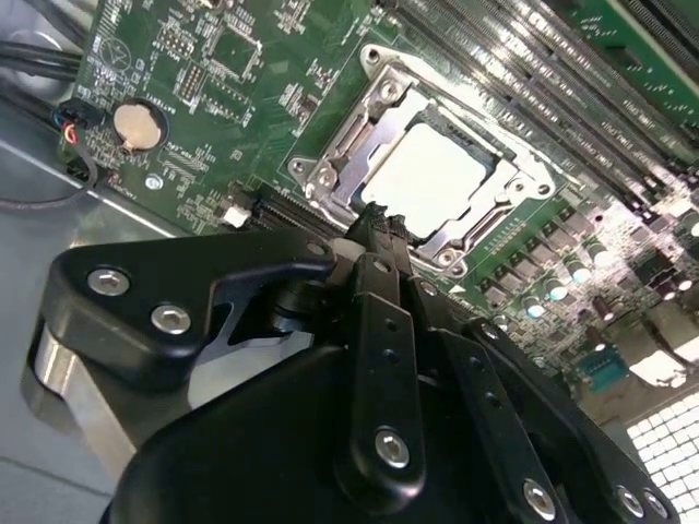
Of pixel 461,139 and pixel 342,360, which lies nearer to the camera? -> pixel 342,360
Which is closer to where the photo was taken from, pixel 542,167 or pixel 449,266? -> pixel 542,167
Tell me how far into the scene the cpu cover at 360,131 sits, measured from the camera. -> ~177 mm
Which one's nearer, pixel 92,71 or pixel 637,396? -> pixel 92,71
